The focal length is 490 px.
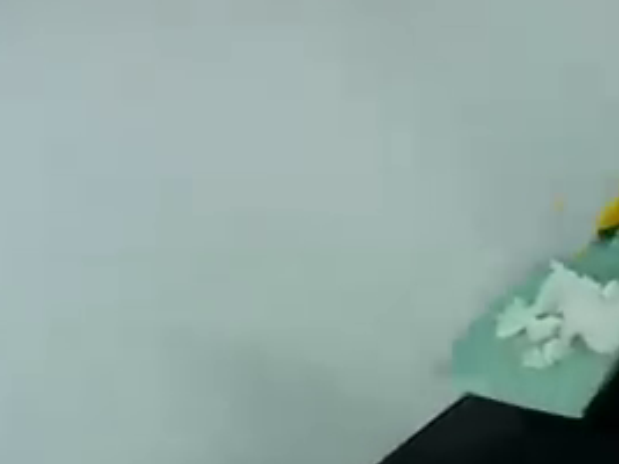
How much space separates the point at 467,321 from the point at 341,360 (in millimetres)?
235

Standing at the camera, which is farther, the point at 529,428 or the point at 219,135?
the point at 219,135

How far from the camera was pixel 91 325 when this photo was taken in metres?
0.62

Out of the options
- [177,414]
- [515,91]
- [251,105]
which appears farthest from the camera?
[251,105]

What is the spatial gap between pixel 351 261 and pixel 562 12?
0.50 meters

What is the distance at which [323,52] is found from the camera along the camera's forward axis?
0.95m

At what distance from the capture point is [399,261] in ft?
2.59

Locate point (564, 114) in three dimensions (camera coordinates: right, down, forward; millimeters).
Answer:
(364, -192, 653)

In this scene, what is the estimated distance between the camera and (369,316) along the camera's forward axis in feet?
2.40

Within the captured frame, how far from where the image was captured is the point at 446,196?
2.878ft

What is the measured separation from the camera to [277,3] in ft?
3.20

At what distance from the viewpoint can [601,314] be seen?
0.23 m

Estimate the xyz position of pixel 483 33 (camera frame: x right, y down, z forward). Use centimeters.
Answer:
(25.7, -33.9, 73.1)

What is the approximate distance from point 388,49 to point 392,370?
0.61 m

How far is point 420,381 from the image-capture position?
707 millimetres

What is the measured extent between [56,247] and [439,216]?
63.6 centimetres

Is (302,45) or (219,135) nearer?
(219,135)

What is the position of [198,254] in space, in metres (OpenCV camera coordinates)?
(-0.163, 0.026, 0.704)

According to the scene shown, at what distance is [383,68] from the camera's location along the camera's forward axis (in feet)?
3.08

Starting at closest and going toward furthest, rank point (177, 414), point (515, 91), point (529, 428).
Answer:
point (529, 428), point (177, 414), point (515, 91)

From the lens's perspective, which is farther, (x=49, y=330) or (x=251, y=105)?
(x=251, y=105)

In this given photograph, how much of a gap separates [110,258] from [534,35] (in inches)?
27.26

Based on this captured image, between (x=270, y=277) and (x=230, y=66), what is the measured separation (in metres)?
0.41
